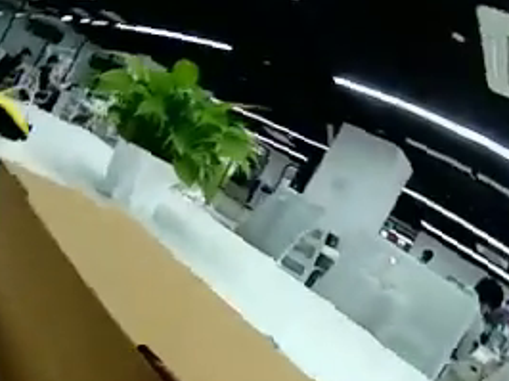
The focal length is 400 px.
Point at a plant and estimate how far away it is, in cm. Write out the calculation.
Location: (163, 112)
Edge pixels: (147, 150), (208, 91)
Span in the image = sqrt((208 - 147)^2 + (150 - 91)^2) = 85 px
Physical span: about 17.6 cm
Depth = focal length * physical span / span in the image = 400 * 17.6 / 85 = 82.8 cm
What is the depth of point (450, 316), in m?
0.980
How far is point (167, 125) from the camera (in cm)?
76.7
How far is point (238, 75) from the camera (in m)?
4.979
